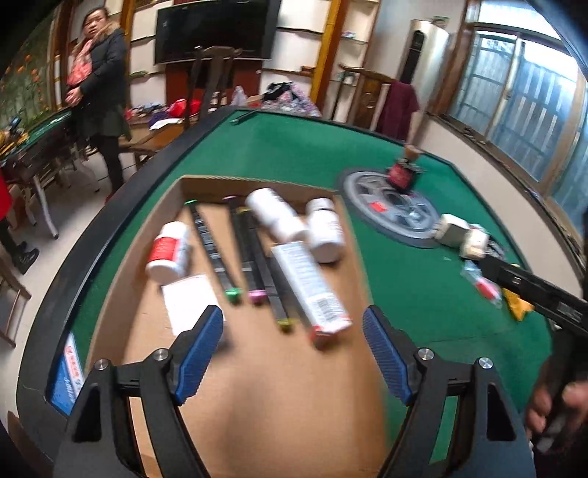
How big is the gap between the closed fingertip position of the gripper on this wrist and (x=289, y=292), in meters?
0.061

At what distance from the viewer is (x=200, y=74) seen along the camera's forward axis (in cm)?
162.4

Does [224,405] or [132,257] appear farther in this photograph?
[132,257]

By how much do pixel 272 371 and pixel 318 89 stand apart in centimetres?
226.7

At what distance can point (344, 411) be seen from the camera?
141 mm

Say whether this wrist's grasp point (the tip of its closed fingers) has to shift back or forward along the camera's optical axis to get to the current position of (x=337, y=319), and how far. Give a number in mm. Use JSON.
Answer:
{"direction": "forward", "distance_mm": 37}

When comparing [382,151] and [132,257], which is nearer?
[132,257]

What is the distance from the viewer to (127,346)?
140 mm

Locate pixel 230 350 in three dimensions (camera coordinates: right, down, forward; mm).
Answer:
(-50, 82, 163)

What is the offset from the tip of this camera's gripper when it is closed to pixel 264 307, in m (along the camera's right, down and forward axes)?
(-0.026, 0.019, 0.064)

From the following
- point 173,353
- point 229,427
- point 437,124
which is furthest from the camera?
point 437,124

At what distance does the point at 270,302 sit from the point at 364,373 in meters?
0.097

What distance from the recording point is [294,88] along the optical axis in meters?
1.514

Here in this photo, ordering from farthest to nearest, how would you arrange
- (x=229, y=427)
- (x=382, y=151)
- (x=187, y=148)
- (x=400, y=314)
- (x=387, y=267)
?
(x=382, y=151) > (x=187, y=148) > (x=387, y=267) > (x=400, y=314) > (x=229, y=427)

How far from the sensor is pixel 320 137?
0.532 meters

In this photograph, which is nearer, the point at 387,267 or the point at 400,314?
the point at 400,314

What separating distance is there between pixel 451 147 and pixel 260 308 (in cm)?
198.0

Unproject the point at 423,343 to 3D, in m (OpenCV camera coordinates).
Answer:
(0.138, 0.101, 0.195)

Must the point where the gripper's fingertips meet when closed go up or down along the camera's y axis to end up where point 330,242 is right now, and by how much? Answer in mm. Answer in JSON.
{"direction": "up", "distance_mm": 40}

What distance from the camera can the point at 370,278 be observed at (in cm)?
24.4

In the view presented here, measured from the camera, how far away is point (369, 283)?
0.239 m

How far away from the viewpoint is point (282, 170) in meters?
0.374

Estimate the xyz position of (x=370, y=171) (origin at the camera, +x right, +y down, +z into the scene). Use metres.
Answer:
(0.162, -0.159, 0.439)

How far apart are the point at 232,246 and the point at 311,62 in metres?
2.260

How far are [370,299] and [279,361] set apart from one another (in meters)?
0.116

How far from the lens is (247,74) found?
169.8 cm

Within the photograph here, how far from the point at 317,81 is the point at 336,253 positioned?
2.163 m
